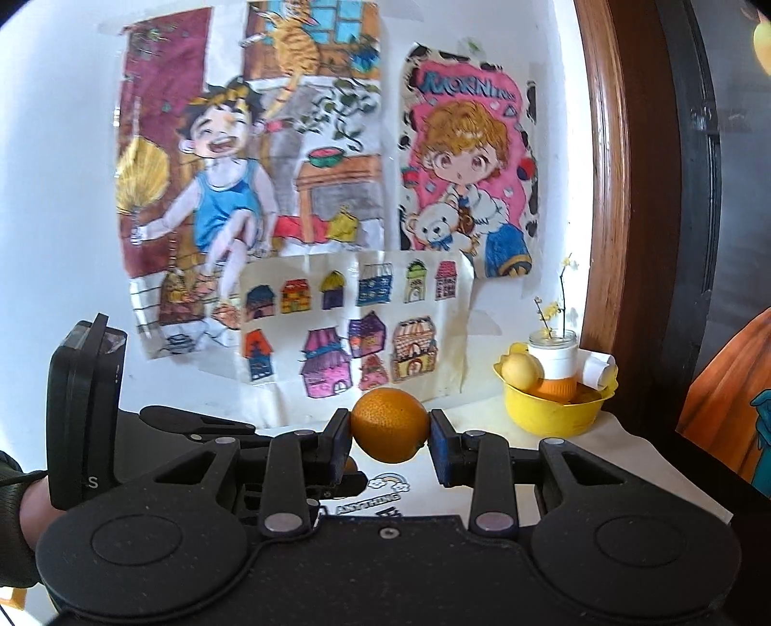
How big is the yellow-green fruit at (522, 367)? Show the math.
True size: about 5.3 cm
Edge pixels: (512, 386), (530, 354)
Size in pixels = sqrt((530 - 512)^2 + (386 - 354)^2) = 37 px
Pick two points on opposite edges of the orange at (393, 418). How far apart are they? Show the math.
True size: about 2.8 cm
Edge pixels: (365, 452), (412, 396)
Size in pixels = sqrt((412 - 365)^2 + (452 - 396)^2) = 73 px
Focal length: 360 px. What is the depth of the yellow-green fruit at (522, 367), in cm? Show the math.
Distance from the camera = focal length * true size / size in pixels = 360 * 5.3 / 37 = 51.6 cm
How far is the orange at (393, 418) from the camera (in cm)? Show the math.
Distance from the camera = focal length * true size / size in pixels = 360 * 2.8 / 73 = 13.8 cm
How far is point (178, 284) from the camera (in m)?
0.421
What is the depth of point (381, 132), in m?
0.442
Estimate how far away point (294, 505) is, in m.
0.060
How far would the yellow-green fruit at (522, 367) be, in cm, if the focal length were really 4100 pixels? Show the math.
Distance from the camera = focal length * true size / size in pixels = 4100 * 5.3 / 37 = 587.3 cm
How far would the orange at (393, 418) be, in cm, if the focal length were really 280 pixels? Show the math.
Distance from the camera = focal length * true size / size in pixels = 280 * 2.8 / 73 = 10.7 cm
